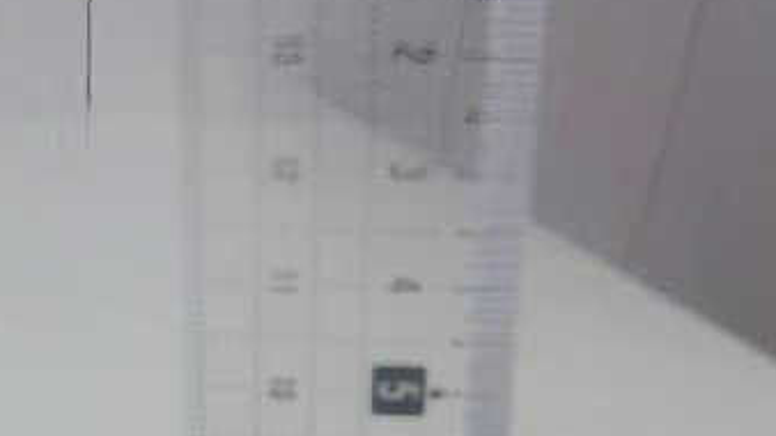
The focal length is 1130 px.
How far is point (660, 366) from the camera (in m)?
0.669
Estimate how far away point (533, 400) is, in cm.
62.0
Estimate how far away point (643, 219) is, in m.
1.364
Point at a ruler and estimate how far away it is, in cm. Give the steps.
Location: (352, 242)
Edges: (189, 323), (513, 337)
Apparent span = sqrt((513 - 189)^2 + (337 - 323)^2) = 324 px
Real span ≈ 3.0 cm
Distance = focal length * real span / apparent span = 1130 * 3.0 / 324 = 10.5 cm
